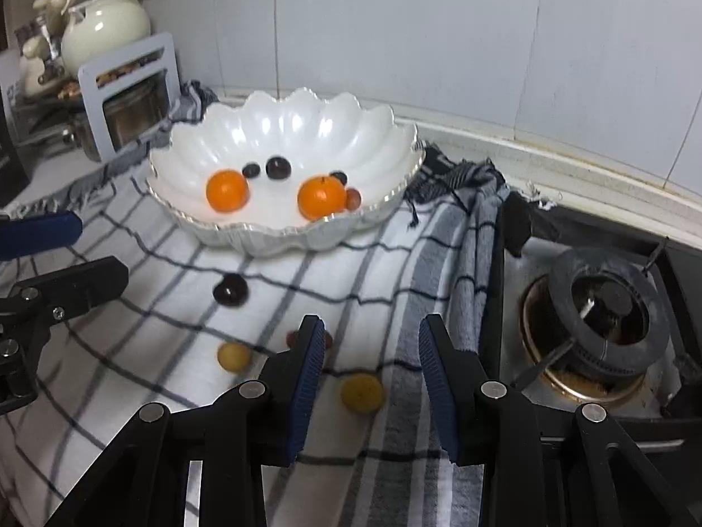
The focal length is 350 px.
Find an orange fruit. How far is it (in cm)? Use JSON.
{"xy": [321, 195], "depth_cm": 31.1}
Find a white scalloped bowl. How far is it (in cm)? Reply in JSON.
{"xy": [321, 137], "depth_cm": 43.3}
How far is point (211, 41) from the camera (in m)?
0.44
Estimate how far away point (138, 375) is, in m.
0.20
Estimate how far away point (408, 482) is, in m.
0.16
